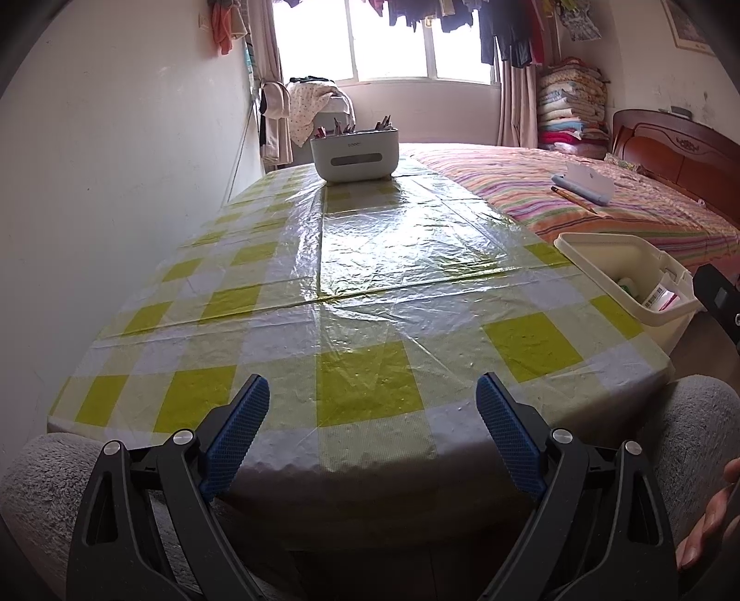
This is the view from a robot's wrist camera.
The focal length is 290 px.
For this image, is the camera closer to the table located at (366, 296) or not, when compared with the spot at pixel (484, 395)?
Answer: No
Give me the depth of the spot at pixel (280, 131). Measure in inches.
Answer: Roughly 60.7in
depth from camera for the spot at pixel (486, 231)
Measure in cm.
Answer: Roughly 32.6cm
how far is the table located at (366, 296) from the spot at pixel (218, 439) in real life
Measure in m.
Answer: Roughly 0.173m
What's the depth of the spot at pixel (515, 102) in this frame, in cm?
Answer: Roughly 205.4cm
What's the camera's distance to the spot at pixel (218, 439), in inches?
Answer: Roughly 2.7in
